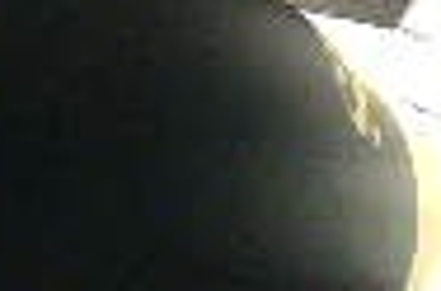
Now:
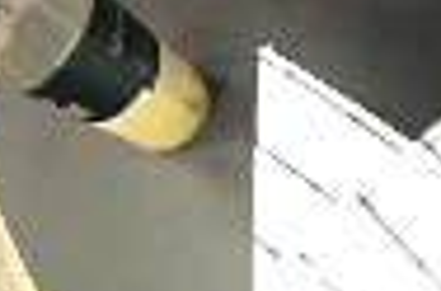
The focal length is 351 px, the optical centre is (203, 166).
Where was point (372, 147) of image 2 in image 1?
[369, 42]
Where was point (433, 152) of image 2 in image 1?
[411, 28]
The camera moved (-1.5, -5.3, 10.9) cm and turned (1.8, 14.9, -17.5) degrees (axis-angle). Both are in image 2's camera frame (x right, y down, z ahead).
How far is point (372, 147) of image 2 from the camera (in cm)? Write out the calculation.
Same point in image 1: (369, 42)
Lens distortion: too large to triangulate
Depth by eye ≈ 22.2 cm
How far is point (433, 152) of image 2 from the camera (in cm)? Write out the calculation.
Same point in image 1: (411, 28)
Lens distortion: too large to triangulate
Depth by eye ≈ 20.2 cm
